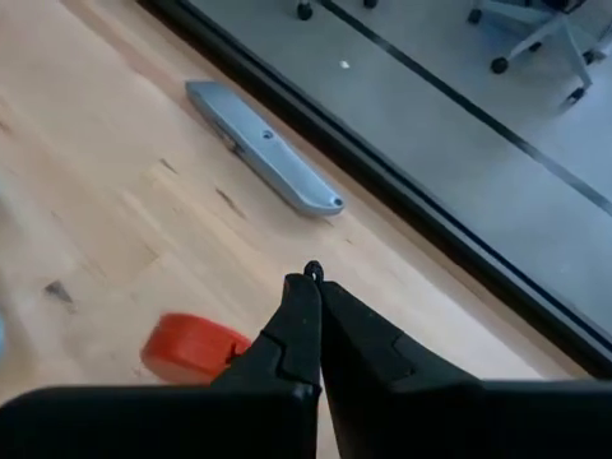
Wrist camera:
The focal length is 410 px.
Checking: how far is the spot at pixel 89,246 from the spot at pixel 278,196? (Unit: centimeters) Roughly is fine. 13 cm.
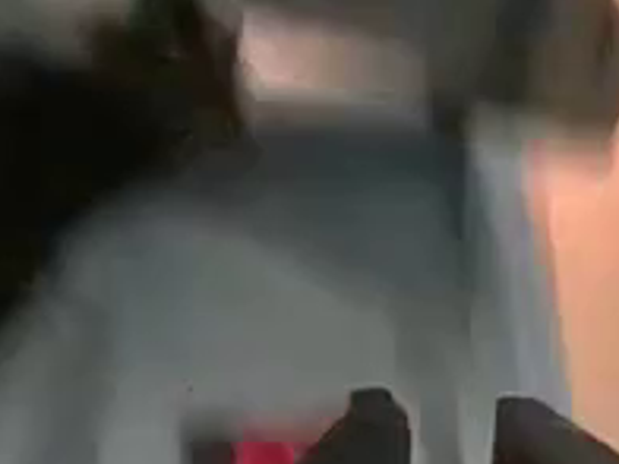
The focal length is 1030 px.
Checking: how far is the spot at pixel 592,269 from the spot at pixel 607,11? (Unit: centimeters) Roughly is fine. 9 cm.
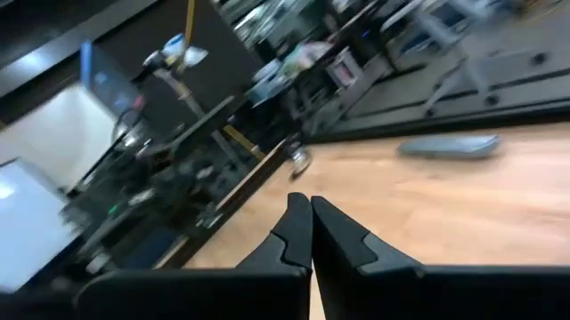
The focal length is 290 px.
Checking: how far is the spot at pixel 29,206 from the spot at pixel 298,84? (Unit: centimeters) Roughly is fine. 278 cm.
